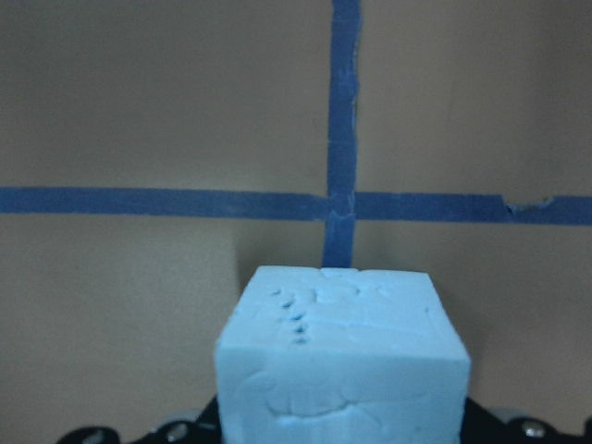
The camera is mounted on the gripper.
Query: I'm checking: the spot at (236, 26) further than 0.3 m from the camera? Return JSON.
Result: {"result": false}
